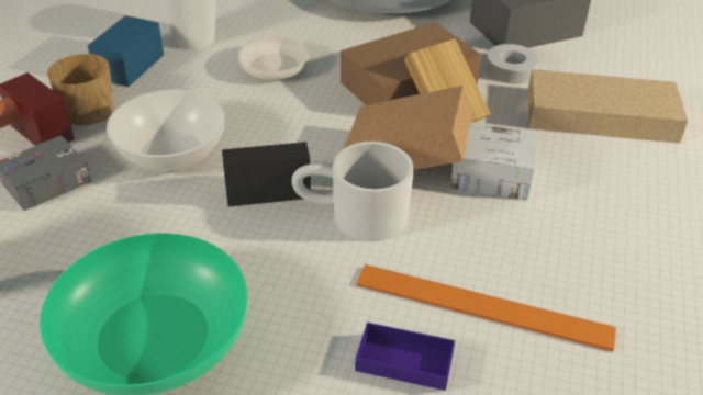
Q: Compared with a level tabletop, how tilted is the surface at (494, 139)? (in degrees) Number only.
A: 0
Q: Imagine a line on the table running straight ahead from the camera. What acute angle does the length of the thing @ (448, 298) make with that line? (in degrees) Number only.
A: 72
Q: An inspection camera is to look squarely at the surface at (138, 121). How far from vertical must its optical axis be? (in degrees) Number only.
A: 56
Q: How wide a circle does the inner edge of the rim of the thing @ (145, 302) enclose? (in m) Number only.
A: 0.155
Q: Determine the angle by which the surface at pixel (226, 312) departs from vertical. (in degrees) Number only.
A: 55
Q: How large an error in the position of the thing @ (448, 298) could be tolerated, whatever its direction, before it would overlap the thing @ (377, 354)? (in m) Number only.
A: 0.043
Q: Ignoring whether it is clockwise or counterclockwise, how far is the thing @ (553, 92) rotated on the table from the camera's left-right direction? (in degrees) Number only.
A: 8
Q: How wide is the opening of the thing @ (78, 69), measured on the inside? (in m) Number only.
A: 0.062
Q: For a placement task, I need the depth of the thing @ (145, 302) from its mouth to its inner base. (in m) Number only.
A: 0.040
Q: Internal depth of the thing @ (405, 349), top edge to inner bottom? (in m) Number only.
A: 0.014
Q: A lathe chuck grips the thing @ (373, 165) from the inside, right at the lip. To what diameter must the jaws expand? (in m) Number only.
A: 0.067
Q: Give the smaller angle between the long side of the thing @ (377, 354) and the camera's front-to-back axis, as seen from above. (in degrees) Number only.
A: 77
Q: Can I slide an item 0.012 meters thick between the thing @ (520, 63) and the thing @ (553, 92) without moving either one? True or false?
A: true
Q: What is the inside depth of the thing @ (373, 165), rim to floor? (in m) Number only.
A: 0.060
